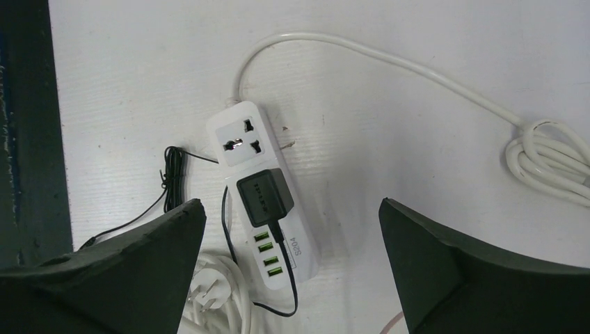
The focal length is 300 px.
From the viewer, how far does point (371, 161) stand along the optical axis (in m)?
0.27

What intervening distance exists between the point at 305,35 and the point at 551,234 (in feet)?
0.89

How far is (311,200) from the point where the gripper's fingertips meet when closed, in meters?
0.13

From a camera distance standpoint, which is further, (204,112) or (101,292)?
(204,112)

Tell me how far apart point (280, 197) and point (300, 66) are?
13.7 centimetres

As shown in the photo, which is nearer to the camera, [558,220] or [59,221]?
[558,220]

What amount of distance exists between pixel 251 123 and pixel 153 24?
0.500 feet

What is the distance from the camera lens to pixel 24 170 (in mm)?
312

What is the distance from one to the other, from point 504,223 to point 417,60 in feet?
0.52

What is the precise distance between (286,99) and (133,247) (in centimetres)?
21.3

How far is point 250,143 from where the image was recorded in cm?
25.3

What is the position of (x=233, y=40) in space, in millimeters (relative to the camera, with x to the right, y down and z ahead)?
(-59, -122, 283)

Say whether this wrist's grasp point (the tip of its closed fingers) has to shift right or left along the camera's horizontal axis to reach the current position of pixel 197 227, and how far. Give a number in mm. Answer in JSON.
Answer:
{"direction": "left", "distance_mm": 44}

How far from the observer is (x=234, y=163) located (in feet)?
0.83

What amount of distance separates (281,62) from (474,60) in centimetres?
16.8

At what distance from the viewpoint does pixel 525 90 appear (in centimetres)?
25.1

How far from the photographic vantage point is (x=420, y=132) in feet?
0.86

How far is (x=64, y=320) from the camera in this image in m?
0.06

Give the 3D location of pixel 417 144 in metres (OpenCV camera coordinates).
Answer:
(0.107, -0.022, 0.263)

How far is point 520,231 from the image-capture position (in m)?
0.25

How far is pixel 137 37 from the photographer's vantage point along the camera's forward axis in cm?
29.5

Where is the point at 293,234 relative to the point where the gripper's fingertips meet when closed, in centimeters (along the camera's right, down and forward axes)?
(0.0, 3.5, 9.7)

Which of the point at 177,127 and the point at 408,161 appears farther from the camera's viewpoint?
the point at 177,127

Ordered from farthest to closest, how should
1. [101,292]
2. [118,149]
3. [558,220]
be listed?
[118,149] → [558,220] → [101,292]

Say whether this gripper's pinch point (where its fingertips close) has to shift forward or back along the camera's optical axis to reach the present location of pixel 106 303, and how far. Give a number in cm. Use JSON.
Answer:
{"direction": "back", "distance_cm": 7.7}

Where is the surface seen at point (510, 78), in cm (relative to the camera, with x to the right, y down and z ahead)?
(18.3, -7.8, 25.3)

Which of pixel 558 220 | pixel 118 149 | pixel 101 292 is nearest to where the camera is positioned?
pixel 101 292
